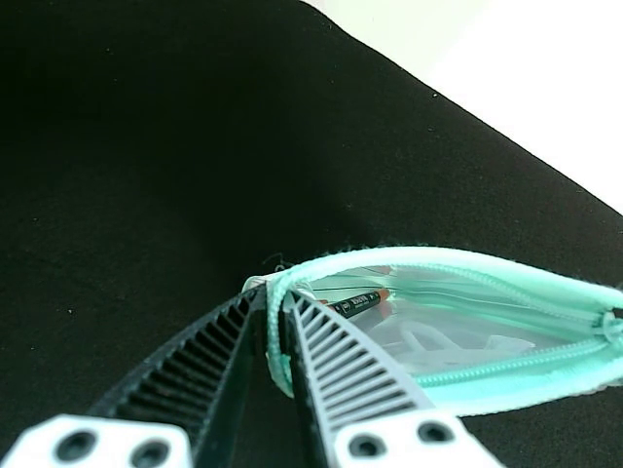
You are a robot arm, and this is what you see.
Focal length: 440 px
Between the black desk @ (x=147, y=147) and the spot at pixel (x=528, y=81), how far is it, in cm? 24.5
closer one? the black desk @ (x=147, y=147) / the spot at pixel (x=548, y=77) black desk @ (x=147, y=147)
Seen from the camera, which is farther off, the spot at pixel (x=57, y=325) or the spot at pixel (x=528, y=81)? spot at pixel (x=528, y=81)
